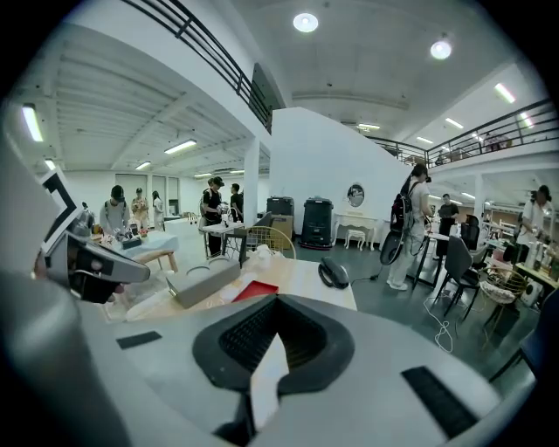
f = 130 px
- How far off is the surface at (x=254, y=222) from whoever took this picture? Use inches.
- That's 107.2 inches.
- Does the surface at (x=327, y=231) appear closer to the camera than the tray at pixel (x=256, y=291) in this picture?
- no
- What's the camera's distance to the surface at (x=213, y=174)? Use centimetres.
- The surface at (x=213, y=174) sits about 427.1 centimetres away.
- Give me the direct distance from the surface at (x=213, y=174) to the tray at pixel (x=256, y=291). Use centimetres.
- They're about 498.0 centimetres apart.
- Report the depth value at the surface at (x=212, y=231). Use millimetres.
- The surface at (x=212, y=231) sits about 1914 millimetres away.
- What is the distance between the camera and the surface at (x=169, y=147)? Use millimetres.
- The depth is 2495 millimetres.
